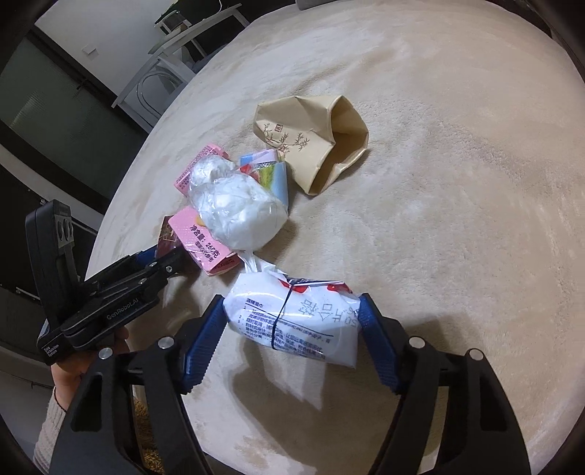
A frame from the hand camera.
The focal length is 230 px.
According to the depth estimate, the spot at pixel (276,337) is 10.1 cm from the camera.
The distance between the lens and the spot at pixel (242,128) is 23.3 cm.
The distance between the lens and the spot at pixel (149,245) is 23.8 cm.
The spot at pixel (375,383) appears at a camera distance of 10.1 cm.
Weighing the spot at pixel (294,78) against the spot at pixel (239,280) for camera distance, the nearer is the spot at pixel (239,280).
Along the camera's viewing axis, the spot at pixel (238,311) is 10.8 cm out.
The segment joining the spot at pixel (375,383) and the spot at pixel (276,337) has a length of 6.4 cm.
